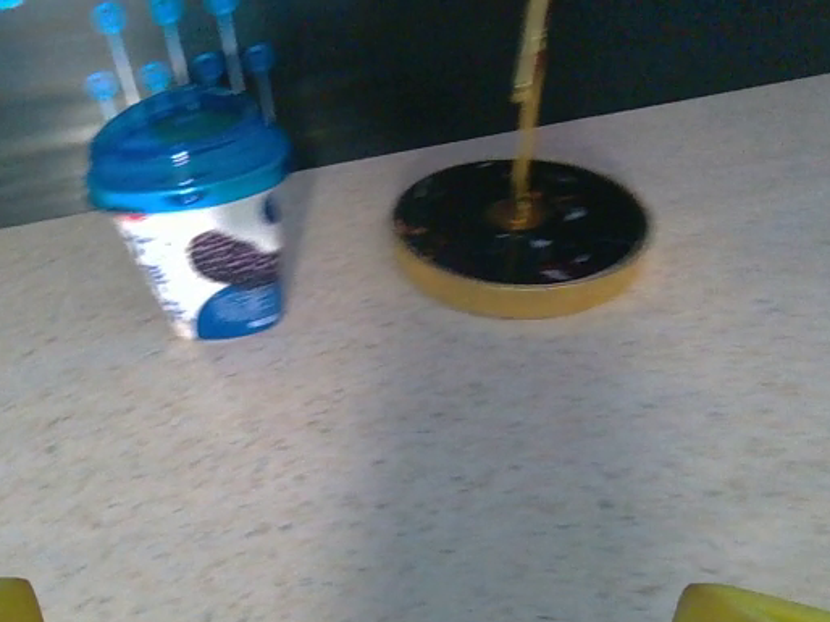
How long is the blue-lidded cup at pixel (189, 165) from one end to the other in inches?
=> 5.1 inches
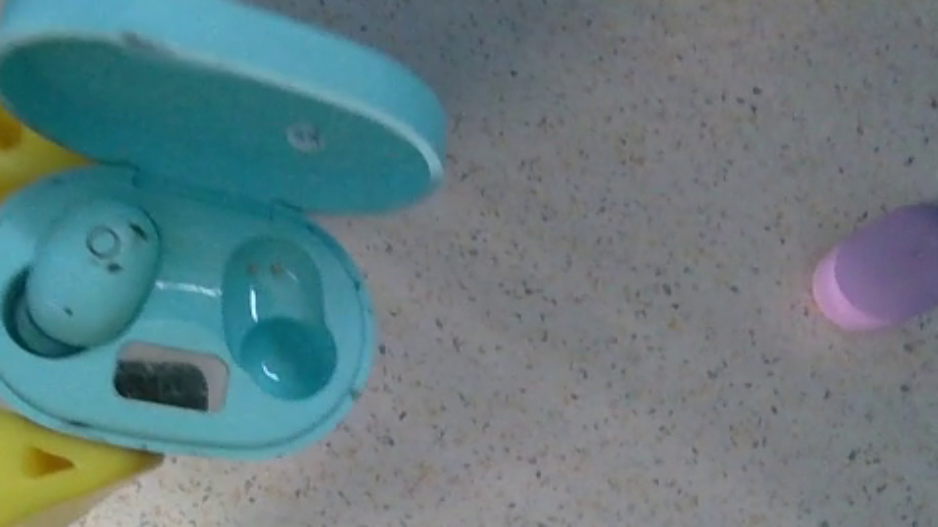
How long is the earbud at pixel (93, 272) from one end to the other in inches?
=> 0.9 inches
